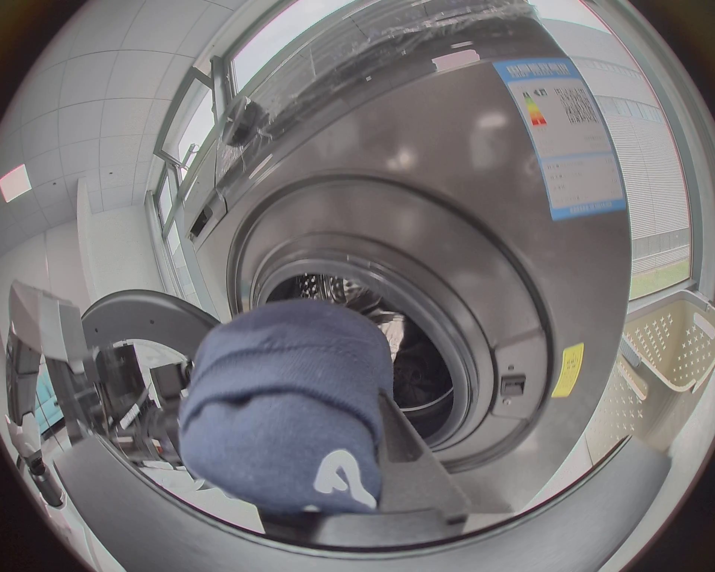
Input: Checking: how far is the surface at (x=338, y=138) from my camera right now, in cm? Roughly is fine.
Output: 13
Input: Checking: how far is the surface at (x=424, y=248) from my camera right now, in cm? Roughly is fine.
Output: 14
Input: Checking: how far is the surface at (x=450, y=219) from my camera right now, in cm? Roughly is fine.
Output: 12
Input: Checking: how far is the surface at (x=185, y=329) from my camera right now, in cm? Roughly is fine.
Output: 25
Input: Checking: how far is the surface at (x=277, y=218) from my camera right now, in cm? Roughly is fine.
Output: 19
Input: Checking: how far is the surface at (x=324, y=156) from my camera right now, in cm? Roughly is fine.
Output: 14
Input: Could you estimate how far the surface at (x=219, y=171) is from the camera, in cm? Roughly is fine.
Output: 21
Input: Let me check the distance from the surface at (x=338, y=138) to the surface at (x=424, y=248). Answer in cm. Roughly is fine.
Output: 11
